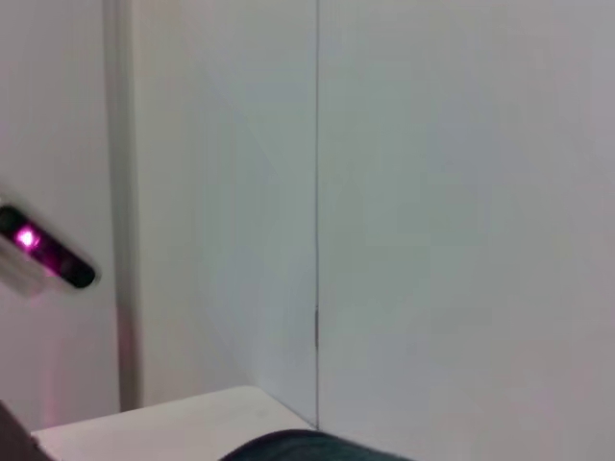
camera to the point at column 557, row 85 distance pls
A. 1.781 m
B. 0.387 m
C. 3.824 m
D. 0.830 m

B

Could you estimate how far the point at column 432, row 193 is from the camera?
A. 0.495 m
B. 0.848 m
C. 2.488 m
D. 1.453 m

A

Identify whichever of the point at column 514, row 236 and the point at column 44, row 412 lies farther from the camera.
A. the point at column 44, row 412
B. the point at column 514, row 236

A

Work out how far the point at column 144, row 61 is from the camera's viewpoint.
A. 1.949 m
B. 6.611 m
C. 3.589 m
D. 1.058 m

D

